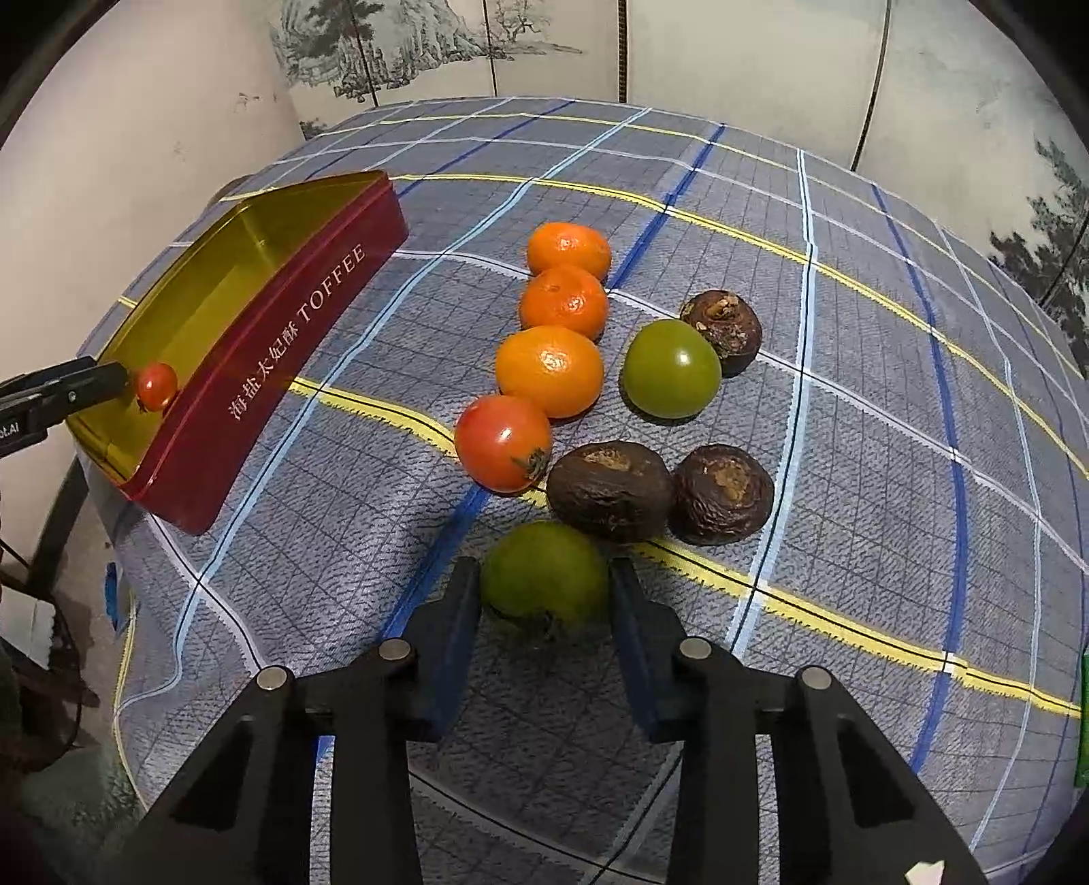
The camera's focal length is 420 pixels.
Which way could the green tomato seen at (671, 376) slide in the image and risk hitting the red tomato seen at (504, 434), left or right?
Left
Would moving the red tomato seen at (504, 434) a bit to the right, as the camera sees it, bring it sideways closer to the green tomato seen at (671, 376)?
Yes
